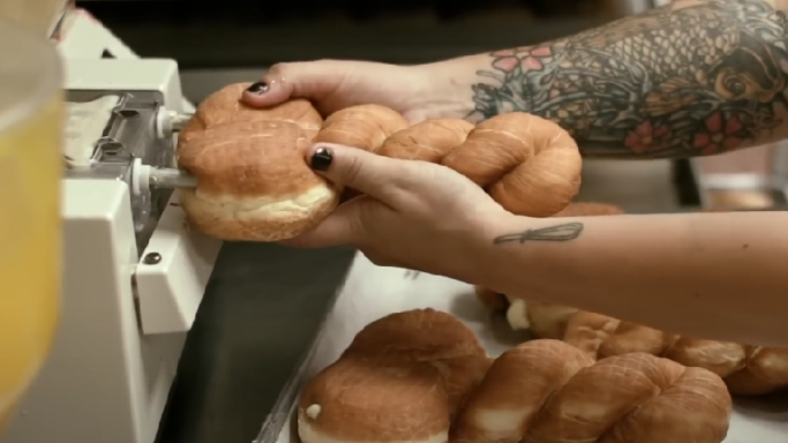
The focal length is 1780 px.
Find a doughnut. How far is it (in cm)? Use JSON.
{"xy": [500, 402], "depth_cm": 97.2}
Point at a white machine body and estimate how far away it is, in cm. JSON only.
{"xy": [111, 269], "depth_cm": 90.7}
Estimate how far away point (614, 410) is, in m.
0.969
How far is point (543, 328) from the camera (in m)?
1.083
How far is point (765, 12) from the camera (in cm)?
114.8
